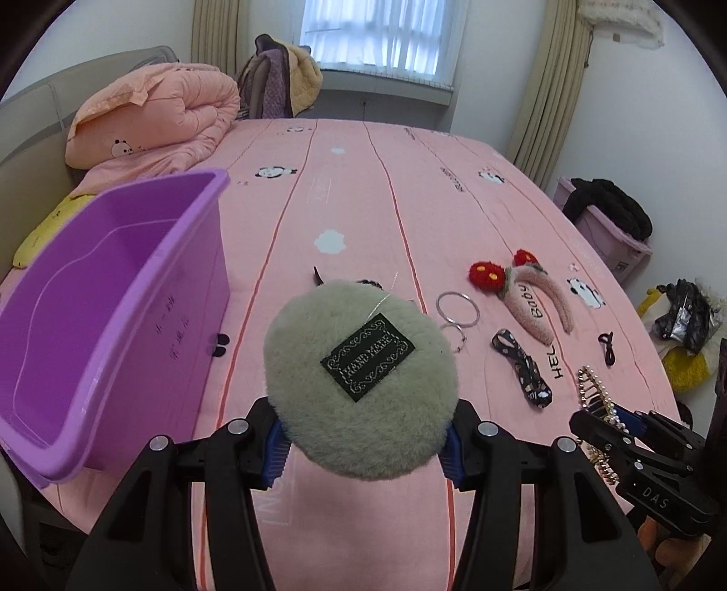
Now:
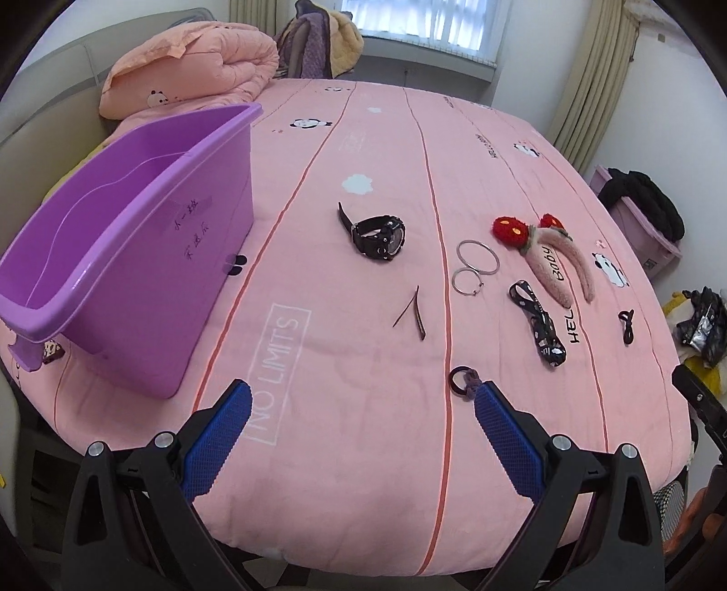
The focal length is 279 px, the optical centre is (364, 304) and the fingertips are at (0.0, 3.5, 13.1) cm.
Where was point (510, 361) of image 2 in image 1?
[499, 412]
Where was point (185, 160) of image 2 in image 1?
[158, 261]
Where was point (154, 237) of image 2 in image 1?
[139, 350]
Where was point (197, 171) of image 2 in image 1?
[172, 270]
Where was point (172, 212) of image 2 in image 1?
[152, 317]
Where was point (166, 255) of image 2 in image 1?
[153, 363]
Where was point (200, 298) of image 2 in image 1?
[189, 388]
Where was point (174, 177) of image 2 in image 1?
[151, 284]
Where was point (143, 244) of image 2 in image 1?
[131, 361]
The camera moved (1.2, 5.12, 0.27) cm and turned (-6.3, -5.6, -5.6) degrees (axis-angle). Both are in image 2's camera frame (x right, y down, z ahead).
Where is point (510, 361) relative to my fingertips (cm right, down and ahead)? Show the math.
Match in image 1: (499, 412)
Lens distortion: too large to triangulate
Depth ~ 29.8 cm
Right of the camera ~ 17.6 cm
Down from the camera ~ 6.9 cm
From the fingertips = (right, down, depth) - fingertips = (17.6, 6.9, 29.8) - (0.0, 3.5, 13.1) = (17.6, 3.4, 16.7) cm
Between the fingers? no
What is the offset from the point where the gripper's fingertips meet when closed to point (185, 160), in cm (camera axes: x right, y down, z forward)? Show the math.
Match in image 1: (158, 261)
Lens distortion: too large to triangulate
Depth ~ 16.2 cm
Right of the camera ~ -13.9 cm
Down from the camera ~ -11.2 cm
From the fingertips = (right, down, depth) - fingertips = (-13.9, -11.2, 16.2) - (0.0, 3.5, 13.1) = (-13.9, -14.7, 3.1) cm
Between the fingers? no
